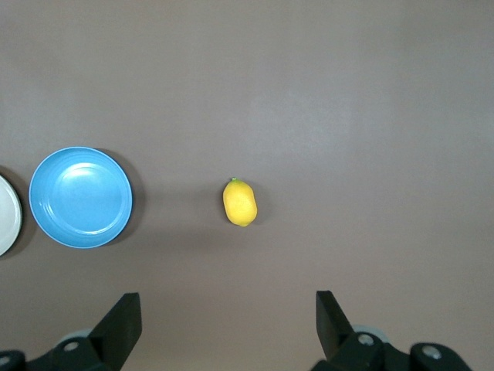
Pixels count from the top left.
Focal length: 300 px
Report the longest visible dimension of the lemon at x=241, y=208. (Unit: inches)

Somewhere around 3.6 in.

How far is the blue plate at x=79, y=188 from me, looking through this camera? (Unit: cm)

It's roughly 59.0 cm from the lens.

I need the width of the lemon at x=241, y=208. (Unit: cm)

It's about 5.6 cm across.

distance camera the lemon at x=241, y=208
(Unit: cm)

That's 54.4 cm.

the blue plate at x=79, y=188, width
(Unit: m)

The blue plate at x=79, y=188: about 0.194 m.

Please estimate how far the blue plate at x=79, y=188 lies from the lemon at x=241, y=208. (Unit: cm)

About 32.7 cm apart.

